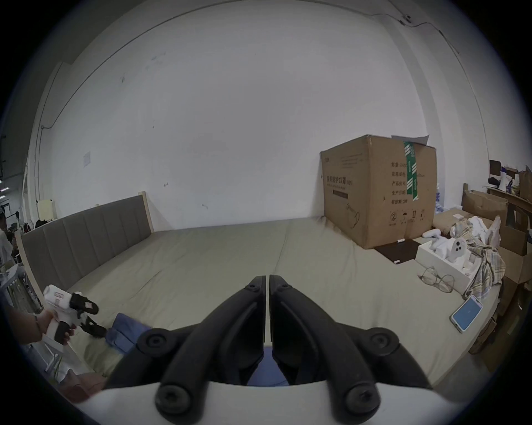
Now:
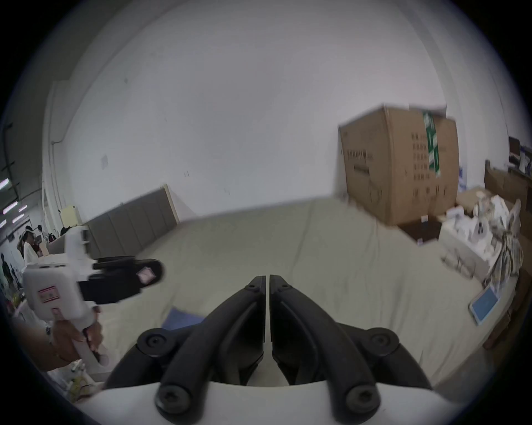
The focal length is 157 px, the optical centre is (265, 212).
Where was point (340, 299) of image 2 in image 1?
hidden
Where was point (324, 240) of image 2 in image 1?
[301, 260]
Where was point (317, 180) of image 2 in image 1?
[295, 202]
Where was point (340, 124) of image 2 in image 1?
[322, 151]
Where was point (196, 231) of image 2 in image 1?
[171, 244]
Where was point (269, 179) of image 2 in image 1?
[248, 198]
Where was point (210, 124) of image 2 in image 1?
[196, 136]
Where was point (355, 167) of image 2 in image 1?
[334, 191]
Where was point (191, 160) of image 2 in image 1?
[172, 170]
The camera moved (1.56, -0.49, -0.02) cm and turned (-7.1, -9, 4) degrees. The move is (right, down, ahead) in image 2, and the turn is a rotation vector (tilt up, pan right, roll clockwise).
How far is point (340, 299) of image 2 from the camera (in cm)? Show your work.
Same point in image 1: hidden, so can't triangulate
Depth: about 32.6 cm
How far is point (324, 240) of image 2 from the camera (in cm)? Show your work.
Same point in image 1: (301, 260)
Lens distortion: small
Corrected for the turn = (301, 260) rotated by (7.1, 9, -4) degrees = (329, 238)
Shift in x = 329 - 324 = 5 px, too small to triangulate
Depth: about 59.3 cm
